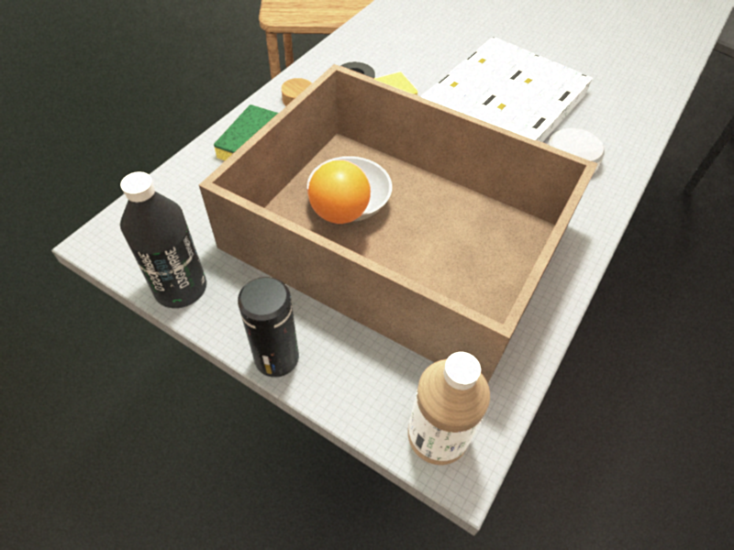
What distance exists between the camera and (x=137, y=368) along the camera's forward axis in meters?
1.348

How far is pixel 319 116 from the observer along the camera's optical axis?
82.8 cm

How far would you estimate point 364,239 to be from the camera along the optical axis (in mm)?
773

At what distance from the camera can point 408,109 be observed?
79.2 centimetres

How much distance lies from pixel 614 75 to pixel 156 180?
2.734 feet

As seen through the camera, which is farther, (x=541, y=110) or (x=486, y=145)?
(x=541, y=110)

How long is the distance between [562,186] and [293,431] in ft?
2.719

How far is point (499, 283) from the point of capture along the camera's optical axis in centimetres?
73.5

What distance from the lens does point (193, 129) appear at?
1877 millimetres

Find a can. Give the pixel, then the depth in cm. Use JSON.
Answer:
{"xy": [270, 325], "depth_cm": 55.2}

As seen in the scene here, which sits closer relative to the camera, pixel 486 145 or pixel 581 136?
pixel 486 145

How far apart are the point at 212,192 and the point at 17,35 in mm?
2108

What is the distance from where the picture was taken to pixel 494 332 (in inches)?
21.91

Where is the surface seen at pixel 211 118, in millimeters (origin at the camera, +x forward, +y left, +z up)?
(1914, 538, 541)

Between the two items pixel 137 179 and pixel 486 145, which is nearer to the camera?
pixel 137 179

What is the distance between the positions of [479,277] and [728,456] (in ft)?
3.111

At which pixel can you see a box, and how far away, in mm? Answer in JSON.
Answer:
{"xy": [512, 89], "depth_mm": 940}

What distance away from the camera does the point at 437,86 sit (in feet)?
3.078

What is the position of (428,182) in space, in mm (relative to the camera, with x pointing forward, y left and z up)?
(843, -94, 140)

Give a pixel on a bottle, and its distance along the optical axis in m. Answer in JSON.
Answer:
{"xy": [161, 244], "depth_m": 0.604}
